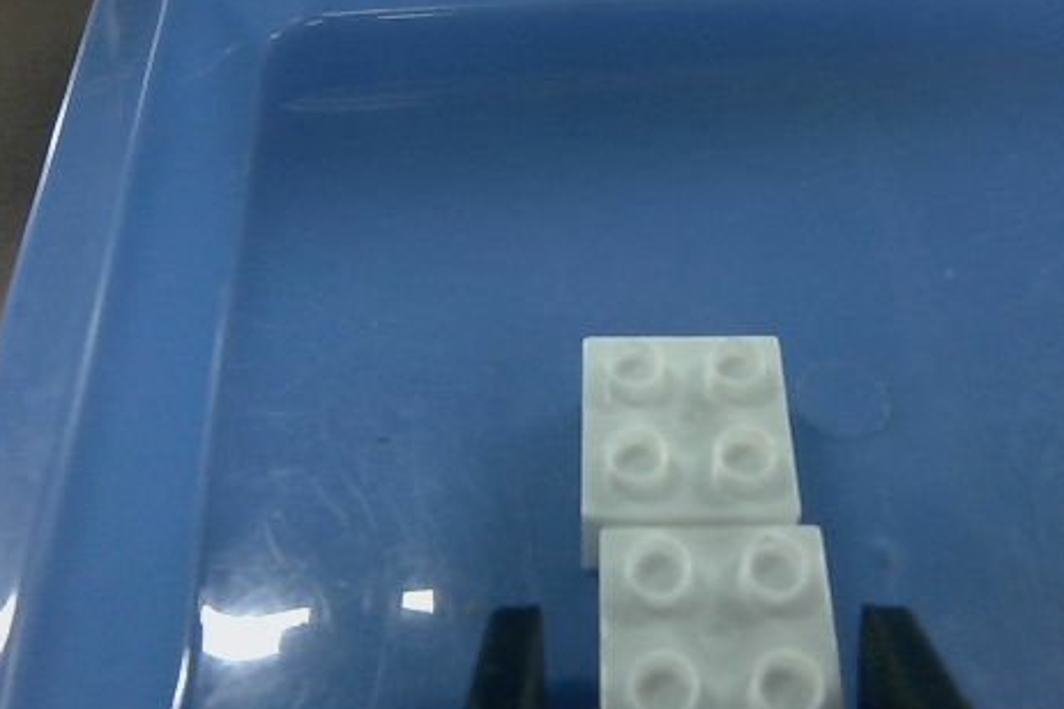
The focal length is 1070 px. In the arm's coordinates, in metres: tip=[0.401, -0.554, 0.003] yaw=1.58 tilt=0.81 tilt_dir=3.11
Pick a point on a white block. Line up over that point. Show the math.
White block: at (722, 684)
Spot straight below the gripper: (700, 668)
Error right in the image ≈ 0.000 m
Error up in the image ≈ -0.010 m
Image right, in the arm's axes = (cos(yaw), sin(yaw)) = (cos(1.58), sin(1.58)) = (-0.009, 1.000)
Image up, in the arm's axes = (-sin(yaw), cos(yaw)) = (-1.000, -0.009)
Move = error right × image right + error up × image up = 0.000 × (-0.009, 1.000) + (-0.010) × (-1.000, -0.009) = (0.010, 0.000) m
New position = tip + move = (0.401, -0.554) + (0.010, 0.000) = (0.411, -0.554) m
Length of the move = √(0.010² + 0.000²) = 0.010 m
Lined up before moving (within 0.02 m)? 0.010 < 0.02, so yes
